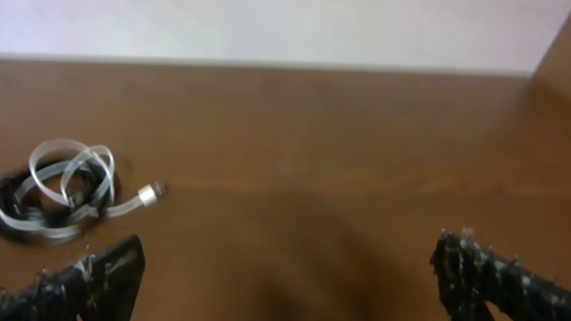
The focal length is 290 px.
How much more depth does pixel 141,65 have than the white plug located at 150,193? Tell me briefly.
0.250 metres more distance.
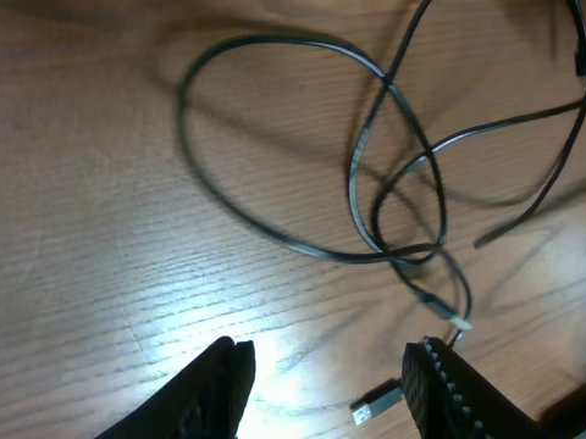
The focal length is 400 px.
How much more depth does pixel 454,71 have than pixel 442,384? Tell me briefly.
0.178 metres more distance.
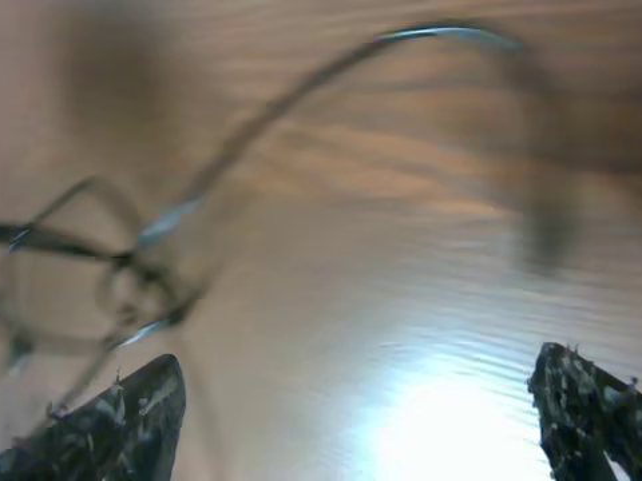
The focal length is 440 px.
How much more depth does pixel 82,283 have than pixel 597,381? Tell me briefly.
0.264 metres more distance.
